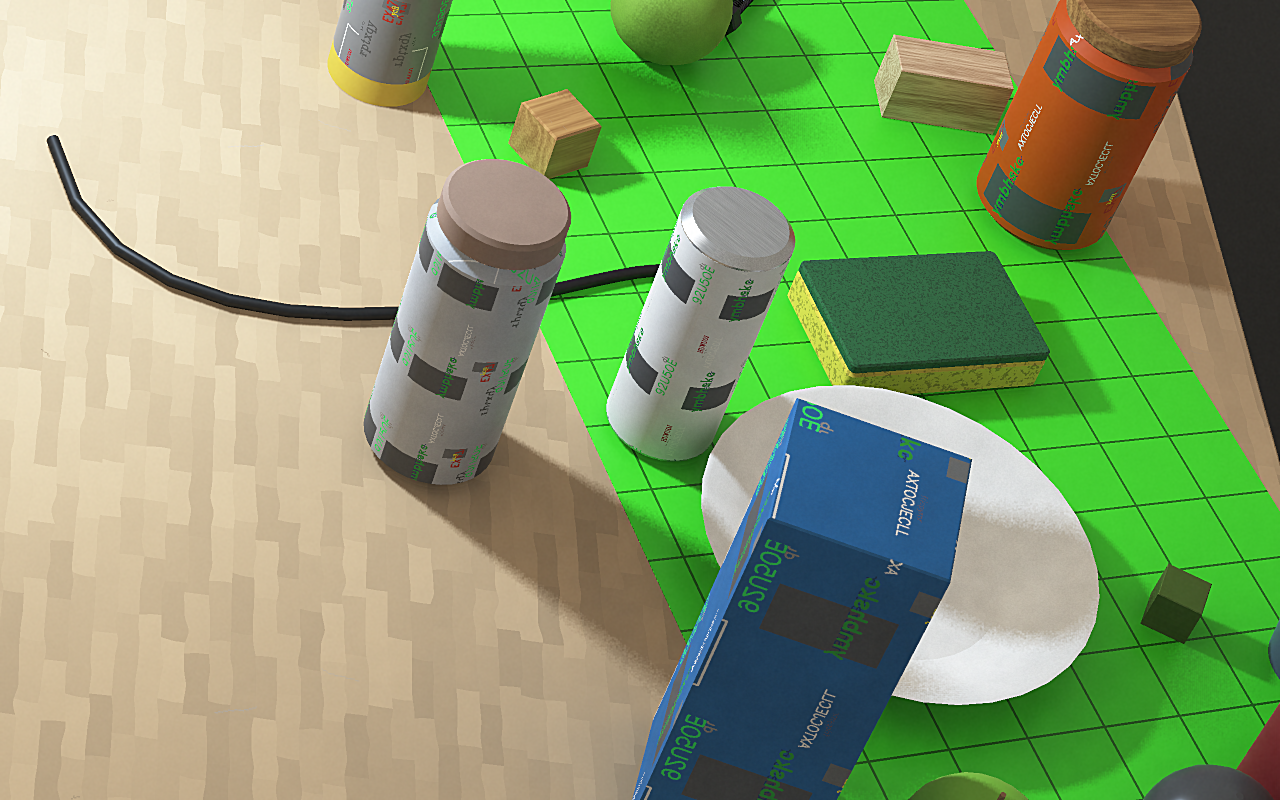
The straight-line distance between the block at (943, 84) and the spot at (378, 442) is 0.43 m.
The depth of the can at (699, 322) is 1.47 m.
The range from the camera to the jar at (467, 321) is 1.41 m.
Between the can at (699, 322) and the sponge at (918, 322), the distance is 0.18 m.
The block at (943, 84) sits 1.75 m from the camera.
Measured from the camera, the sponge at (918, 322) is 1.62 m away.
